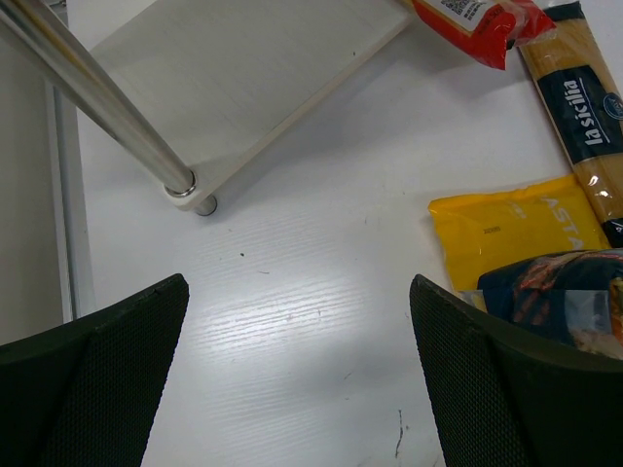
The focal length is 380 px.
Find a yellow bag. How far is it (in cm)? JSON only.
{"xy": [488, 233], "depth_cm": 33.2}
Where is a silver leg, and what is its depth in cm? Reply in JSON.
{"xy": [29, 24], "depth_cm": 15.8}
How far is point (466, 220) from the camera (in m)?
0.339
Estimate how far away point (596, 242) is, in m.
0.341
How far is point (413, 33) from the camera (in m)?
0.447
